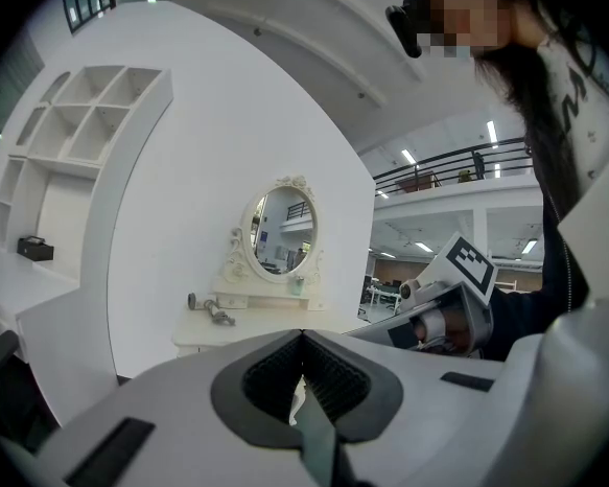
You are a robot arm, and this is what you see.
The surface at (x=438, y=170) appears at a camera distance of 290 centimeters.
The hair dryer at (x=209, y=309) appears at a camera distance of 55 centimeters.
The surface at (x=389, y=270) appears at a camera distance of 665 centimeters.
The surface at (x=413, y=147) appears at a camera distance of 434 centimeters.
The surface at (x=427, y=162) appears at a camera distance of 274 centimeters.
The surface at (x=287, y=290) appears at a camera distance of 97 centimeters.
